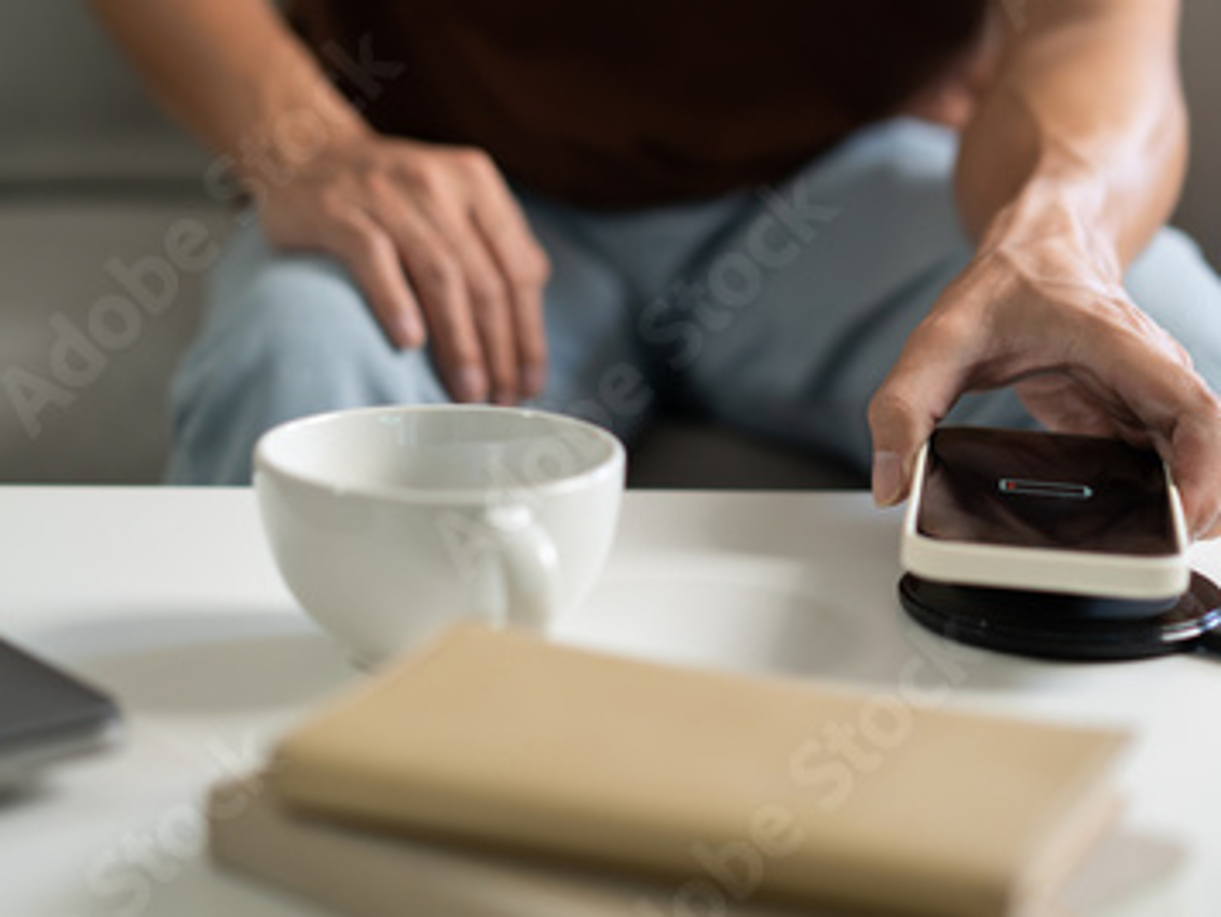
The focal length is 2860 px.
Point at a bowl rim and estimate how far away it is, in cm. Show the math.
Location: (439, 491)
Edge pixels: (254, 456), (624, 460)
Span in pixels = √((624 − 254)² + (460 − 456)²) = 370 px
Real span ≈ 9.7 cm
Distance = focal length × real span / span in pixels = 2860 × 9.7 / 370 = 75.0 cm
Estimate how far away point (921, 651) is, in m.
0.789
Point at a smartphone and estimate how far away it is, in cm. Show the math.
Location: (1044, 514)
Edge pixels: (911, 501), (1185, 532)
Span in pixels = √((1185 − 911)² + (532 − 501)²) = 276 px
Real span ≈ 7.7 cm
Distance = focal length × real span / span in pixels = 2860 × 7.7 / 276 = 79.8 cm
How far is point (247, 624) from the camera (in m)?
0.800
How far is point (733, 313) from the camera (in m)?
1.213
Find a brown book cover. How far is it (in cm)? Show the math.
Location: (713, 778)
Edge pixels: (295, 730), (1103, 826)
Span in pixels = √((1103 − 295)² + (826 − 730)²) = 814 px
Real span ≈ 17.7 cm
Distance = focal length × real span / span in pixels = 2860 × 17.7 / 814 = 62.2 cm
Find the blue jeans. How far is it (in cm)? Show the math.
Location: (675, 316)
Edge pixels: (182, 367), (1209, 275)
Span in pixels = √((1209 − 182)² + (367 − 275)²) = 1031 px
Real span ≈ 42.9 cm
Distance = focal length × real span / span in pixels = 2860 × 42.9 / 1031 = 119.0 cm
